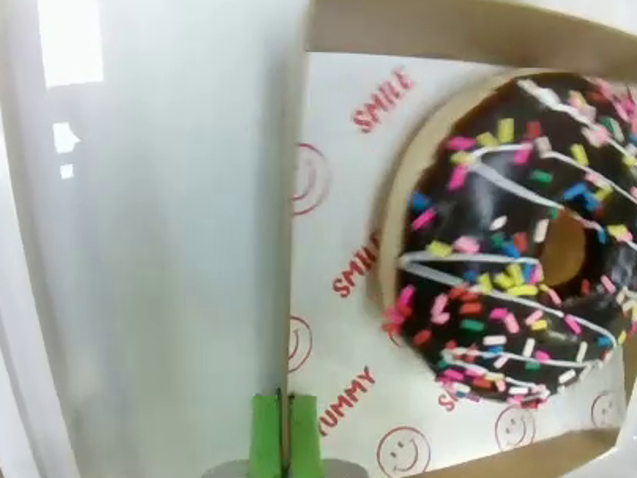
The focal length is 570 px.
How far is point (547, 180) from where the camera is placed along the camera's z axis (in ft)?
0.39

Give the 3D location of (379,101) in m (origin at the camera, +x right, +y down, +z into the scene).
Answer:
(0.015, -0.033, 0.134)

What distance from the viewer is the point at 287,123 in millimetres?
135

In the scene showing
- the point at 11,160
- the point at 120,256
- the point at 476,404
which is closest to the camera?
the point at 11,160

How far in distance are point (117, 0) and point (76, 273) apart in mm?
66

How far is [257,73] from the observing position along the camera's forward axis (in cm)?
13.4

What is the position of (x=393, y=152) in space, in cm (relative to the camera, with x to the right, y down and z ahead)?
(1.8, -2.1, 13.7)

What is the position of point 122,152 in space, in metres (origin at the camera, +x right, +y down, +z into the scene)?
(-0.046, -0.021, 0.128)

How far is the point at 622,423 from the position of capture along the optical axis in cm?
18.1

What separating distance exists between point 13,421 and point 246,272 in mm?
69

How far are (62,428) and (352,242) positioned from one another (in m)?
0.08

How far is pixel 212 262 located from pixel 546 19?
0.332 feet

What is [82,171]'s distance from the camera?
124mm

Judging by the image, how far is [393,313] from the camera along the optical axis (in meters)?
0.13

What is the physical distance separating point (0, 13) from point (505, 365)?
0.14m

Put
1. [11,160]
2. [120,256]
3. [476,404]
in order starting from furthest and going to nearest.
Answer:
[476,404] → [120,256] → [11,160]

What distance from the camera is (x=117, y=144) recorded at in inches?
4.99

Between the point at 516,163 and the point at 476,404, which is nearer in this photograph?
the point at 516,163

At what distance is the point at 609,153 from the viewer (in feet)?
0.41

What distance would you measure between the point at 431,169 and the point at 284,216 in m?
0.04

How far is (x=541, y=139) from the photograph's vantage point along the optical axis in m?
0.12

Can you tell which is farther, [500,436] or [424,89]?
[500,436]
